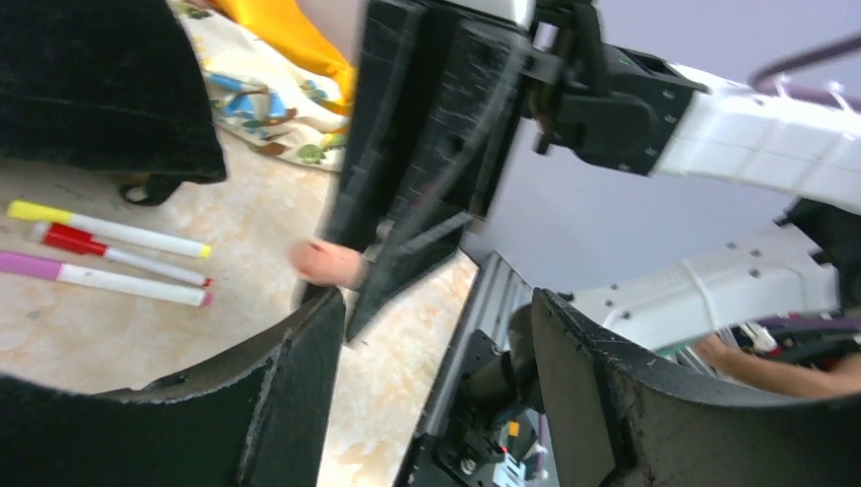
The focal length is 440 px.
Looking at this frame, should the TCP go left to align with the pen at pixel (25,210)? Yep
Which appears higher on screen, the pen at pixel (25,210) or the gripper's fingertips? The pen at pixel (25,210) is higher in the picture.
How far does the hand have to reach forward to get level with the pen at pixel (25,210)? 4.5 inches along the approach axis.
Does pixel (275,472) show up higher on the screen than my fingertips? Nope.
